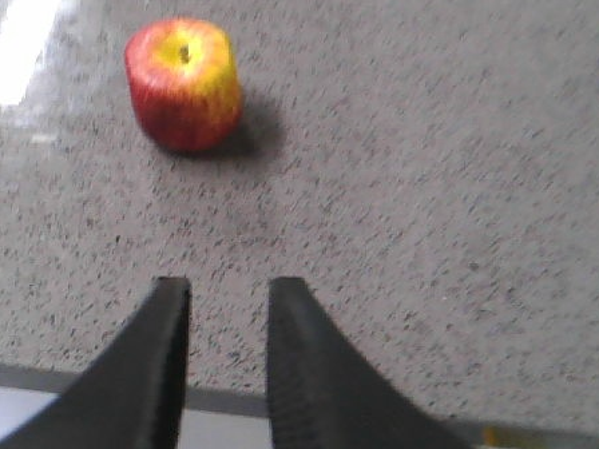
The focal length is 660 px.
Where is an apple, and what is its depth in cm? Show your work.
Pixel: (181, 62)
Edge pixels: (173, 19), (195, 151)
Span in the image = sqrt((195 - 173)**2 + (151 - 19)**2) = 134 px
Physical span ~ 7.8 cm
Depth = focal length * physical span / span in the image = 660 * 7.8 / 134 = 38.4 cm
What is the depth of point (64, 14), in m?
0.482
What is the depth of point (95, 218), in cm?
37.7
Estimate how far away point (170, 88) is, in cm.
35.7
